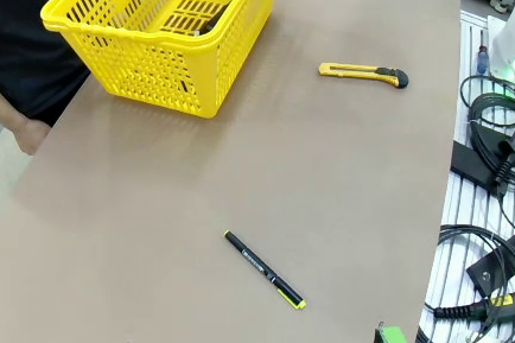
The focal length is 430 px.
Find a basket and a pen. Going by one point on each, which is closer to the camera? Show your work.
Basket: at (129, 11), depth: about 64.5 cm
Pen: at (278, 281), depth: about 50.6 cm
Compare the depths: 50.6 < 64.5
Closer: pen
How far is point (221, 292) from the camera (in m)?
0.512
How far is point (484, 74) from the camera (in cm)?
81.0
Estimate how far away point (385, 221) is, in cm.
53.4
